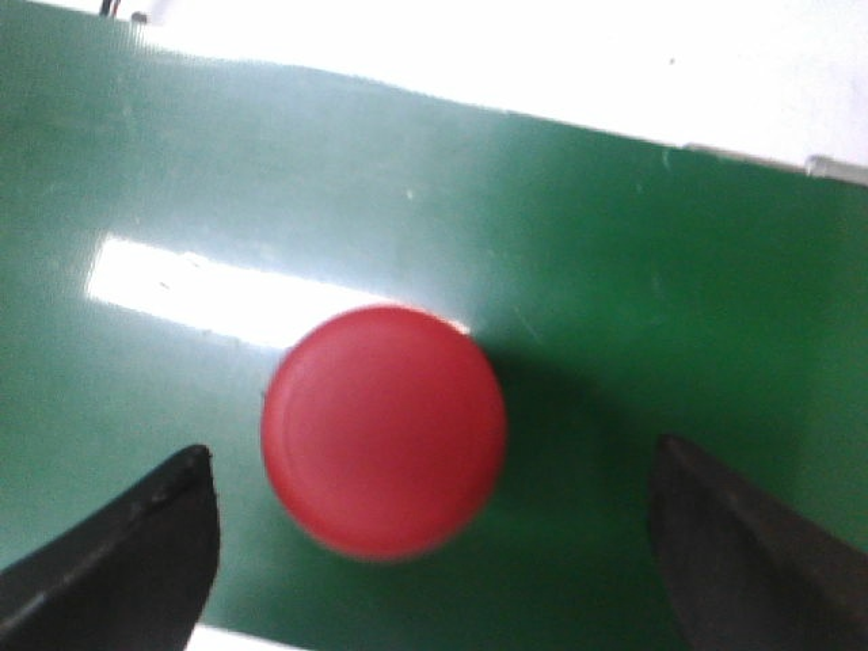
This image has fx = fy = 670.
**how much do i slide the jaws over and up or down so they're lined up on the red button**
left 1.0cm; up 1.5cm

